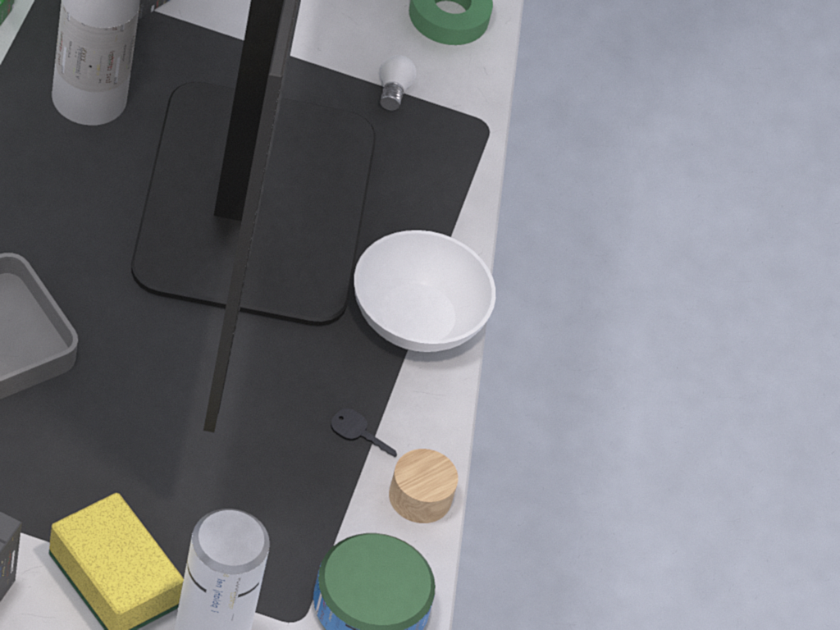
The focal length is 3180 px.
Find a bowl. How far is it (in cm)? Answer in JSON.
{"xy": [423, 290], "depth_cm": 248.8}
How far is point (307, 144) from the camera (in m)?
2.55
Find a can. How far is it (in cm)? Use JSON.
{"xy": [374, 585], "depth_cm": 227.6}
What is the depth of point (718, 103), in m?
3.59
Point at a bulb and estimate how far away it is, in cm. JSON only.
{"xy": [396, 80], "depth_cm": 259.2}
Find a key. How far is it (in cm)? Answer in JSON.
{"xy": [356, 429], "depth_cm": 239.7}
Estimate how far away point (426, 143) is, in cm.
258.7
